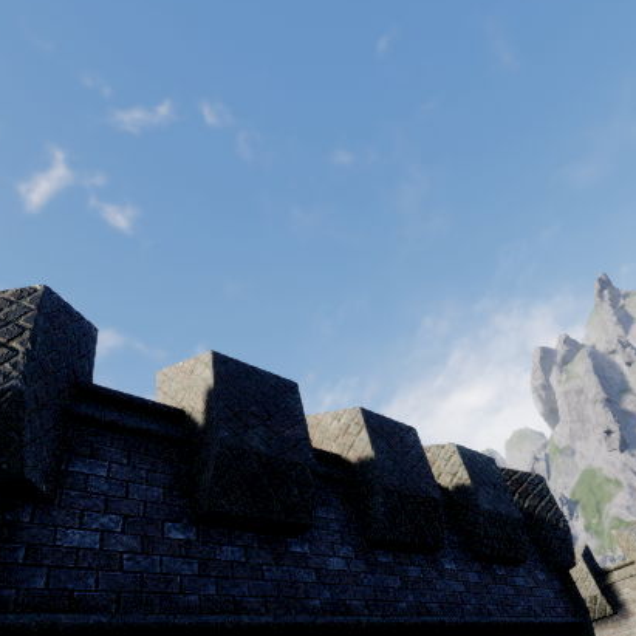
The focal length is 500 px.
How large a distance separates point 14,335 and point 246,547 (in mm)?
2951

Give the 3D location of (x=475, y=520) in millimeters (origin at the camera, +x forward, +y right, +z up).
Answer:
(7894, 2475, -3224)

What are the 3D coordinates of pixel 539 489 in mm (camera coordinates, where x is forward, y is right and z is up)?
(10398, 4549, -3579)

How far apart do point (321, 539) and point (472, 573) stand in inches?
126

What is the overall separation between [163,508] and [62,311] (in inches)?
82.7

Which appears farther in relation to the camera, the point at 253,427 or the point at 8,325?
the point at 253,427

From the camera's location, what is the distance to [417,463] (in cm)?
726

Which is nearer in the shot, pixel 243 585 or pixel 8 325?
pixel 8 325

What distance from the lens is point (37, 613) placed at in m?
3.30

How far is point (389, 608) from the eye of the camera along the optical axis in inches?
228

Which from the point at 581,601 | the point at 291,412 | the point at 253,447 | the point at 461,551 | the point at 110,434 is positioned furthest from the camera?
the point at 581,601

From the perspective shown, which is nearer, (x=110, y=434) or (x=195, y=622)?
(x=195, y=622)

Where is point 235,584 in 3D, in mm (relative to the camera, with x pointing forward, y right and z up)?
(4558, -776, -2499)

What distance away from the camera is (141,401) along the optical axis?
5.09m

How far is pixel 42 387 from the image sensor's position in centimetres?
396

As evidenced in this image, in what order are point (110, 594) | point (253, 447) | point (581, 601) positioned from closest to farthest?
point (110, 594)
point (253, 447)
point (581, 601)

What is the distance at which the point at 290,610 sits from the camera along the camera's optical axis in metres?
4.80

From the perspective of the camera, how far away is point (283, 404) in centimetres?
588

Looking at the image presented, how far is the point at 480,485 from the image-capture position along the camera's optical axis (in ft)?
27.3

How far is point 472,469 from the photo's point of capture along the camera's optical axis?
334 inches

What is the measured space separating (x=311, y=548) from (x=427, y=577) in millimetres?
2131

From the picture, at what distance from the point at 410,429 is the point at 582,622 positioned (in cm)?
502

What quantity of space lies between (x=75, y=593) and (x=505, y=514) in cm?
694
